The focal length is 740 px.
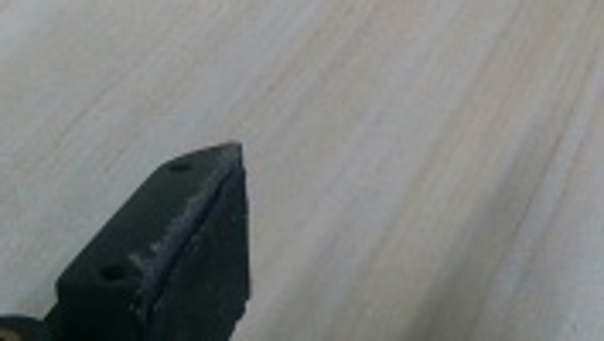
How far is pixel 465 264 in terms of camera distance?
13.5cm

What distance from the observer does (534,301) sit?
0.133 metres

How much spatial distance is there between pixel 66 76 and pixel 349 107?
5.3 cm

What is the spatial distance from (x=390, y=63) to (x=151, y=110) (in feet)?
0.154

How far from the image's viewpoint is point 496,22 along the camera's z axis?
0.504 ft

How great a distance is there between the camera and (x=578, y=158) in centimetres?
14.4

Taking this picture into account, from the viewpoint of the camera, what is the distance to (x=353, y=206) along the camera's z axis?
138 millimetres

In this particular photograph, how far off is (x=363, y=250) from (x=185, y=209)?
6.2 cm

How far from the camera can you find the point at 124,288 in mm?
66

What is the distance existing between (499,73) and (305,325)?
0.065 m

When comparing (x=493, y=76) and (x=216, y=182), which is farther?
(x=493, y=76)

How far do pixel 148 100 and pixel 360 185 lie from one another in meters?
0.042

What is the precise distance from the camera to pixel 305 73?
0.147 meters

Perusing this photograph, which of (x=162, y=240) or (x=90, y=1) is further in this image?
(x=90, y=1)

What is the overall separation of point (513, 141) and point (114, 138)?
0.076m

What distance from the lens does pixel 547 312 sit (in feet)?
0.435

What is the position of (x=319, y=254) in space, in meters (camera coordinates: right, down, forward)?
(0.004, 0.015, 0.135)

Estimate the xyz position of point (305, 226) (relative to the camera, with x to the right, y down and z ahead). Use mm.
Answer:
(1, 10, 136)

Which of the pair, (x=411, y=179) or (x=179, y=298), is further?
(x=411, y=179)

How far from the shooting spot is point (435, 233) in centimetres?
13.7

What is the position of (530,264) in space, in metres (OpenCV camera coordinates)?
(0.043, 0.018, 0.136)
